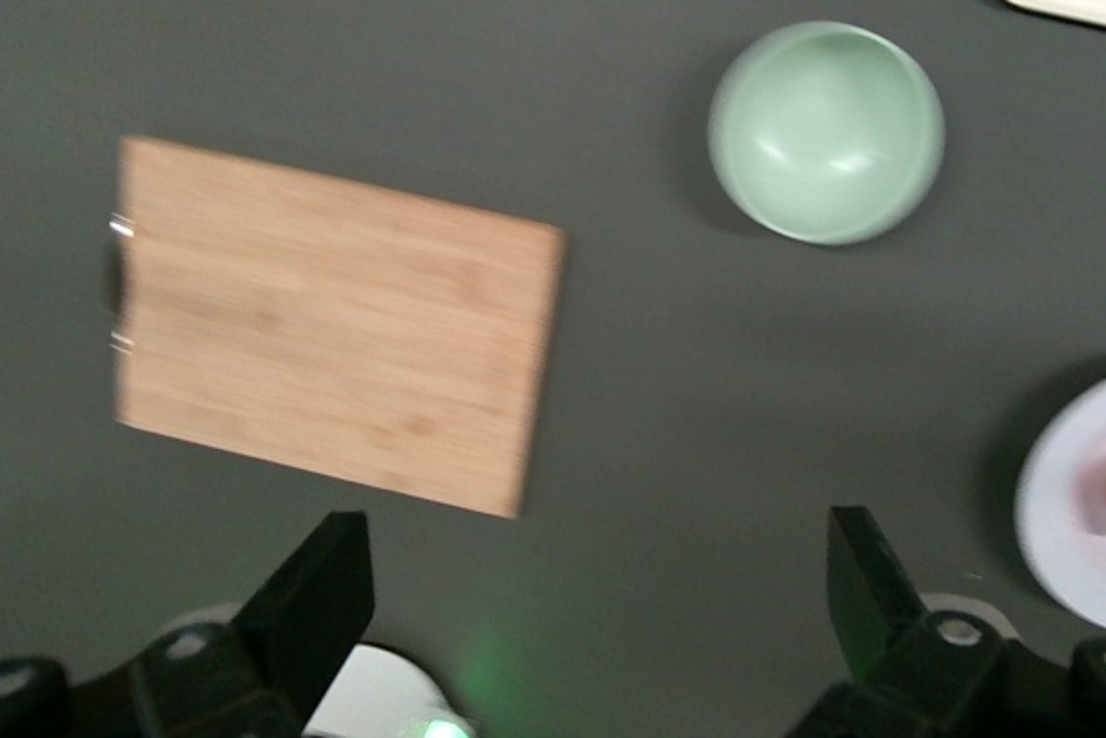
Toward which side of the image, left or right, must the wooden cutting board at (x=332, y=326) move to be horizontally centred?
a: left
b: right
b
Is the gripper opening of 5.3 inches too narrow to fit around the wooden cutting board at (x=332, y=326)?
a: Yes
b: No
a
